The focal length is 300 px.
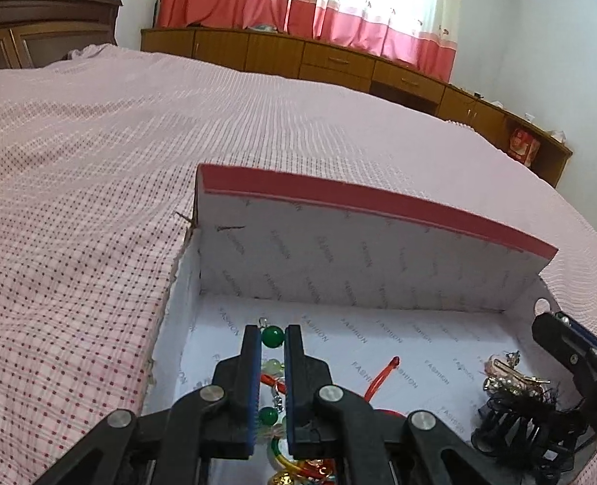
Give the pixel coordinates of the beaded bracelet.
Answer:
(274,336)

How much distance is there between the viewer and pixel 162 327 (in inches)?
3.91

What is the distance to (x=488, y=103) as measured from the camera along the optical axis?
5.915ft

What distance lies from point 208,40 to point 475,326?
7.056 feet

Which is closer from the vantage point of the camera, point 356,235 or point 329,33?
point 356,235

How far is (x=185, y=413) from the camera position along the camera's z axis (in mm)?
63

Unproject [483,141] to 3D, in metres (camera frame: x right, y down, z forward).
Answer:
(0.847, -0.468, 1.116)

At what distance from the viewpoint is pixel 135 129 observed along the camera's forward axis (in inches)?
13.78

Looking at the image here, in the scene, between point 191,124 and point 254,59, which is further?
point 254,59

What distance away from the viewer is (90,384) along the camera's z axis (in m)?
0.10

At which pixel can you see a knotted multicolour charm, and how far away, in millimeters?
[300,476], 101 millimeters

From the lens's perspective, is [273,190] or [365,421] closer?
[365,421]

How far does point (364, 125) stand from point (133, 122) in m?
0.48

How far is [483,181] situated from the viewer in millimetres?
534

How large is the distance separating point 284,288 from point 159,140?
0.905 feet

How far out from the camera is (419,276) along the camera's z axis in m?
0.19

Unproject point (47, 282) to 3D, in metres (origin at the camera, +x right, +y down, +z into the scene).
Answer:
(-0.156, 0.022, 0.136)

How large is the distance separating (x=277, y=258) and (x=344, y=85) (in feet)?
6.89

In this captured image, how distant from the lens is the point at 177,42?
1.59 metres
